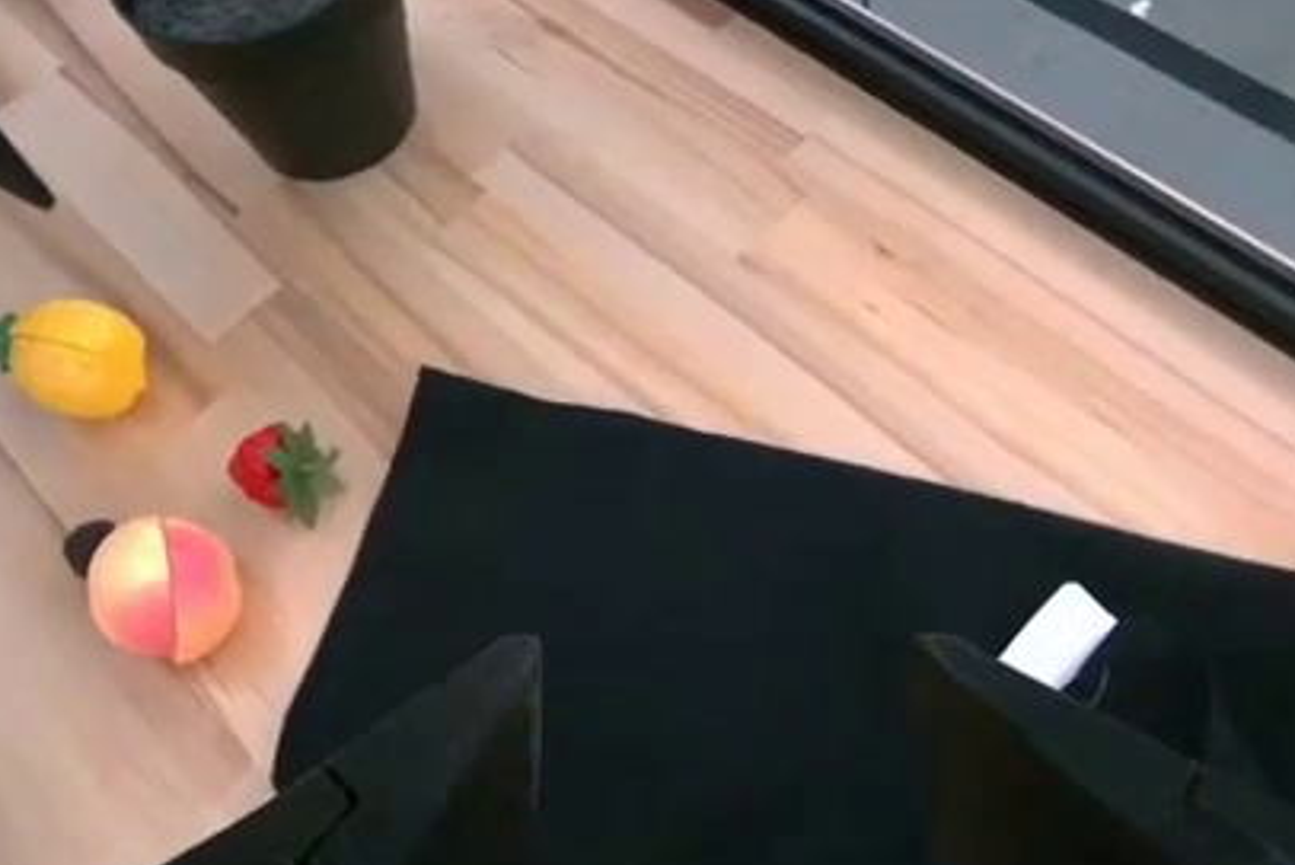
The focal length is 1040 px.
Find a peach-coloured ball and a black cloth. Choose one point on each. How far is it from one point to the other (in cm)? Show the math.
Peach-coloured ball: at (164, 572), depth ~ 36.0 cm
Black cloth: at (725, 572), depth ~ 38.6 cm
Gap across the image ~ 19.7 cm
Depth gap = 38.6 - 36.0 = 2.6 cm
Straight-line distance = sqrt(gap across the image**2 + depth gap**2) = sqrt(19.7**2 + 2.6**2) = 19.9 cm
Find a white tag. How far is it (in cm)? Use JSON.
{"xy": [1050, 649], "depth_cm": 36.0}
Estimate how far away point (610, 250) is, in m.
0.456
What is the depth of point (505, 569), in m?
0.394
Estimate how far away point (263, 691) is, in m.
0.386
